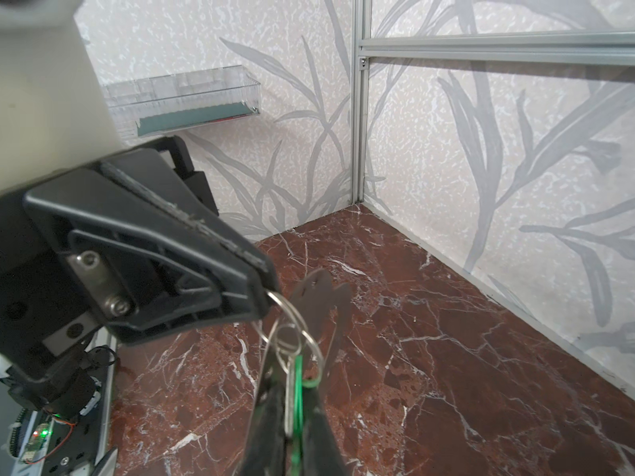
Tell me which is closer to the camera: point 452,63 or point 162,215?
point 162,215

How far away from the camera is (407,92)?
0.63m

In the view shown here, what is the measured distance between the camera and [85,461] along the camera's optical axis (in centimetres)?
35.4

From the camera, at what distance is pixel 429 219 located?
70.0 centimetres

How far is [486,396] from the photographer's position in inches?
16.73

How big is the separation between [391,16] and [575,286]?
599 millimetres

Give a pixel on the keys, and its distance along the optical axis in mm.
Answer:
[297, 389], 82 mm

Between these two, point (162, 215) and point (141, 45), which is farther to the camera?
point (141, 45)

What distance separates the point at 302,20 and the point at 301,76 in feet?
0.34

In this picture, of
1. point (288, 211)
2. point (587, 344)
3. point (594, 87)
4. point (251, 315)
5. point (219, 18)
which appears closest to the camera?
point (251, 315)

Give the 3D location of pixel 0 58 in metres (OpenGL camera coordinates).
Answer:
(-0.101, 0.054, -0.075)

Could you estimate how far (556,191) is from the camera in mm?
460

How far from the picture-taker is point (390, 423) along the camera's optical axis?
1.308 ft

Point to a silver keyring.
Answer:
(291, 333)

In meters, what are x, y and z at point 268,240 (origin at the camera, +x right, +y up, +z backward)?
(-0.143, -0.009, -0.746)

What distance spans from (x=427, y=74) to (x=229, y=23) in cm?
42.2

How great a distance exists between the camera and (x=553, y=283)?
1.656 ft

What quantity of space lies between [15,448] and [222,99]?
25.25 inches

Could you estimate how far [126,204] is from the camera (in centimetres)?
7.7
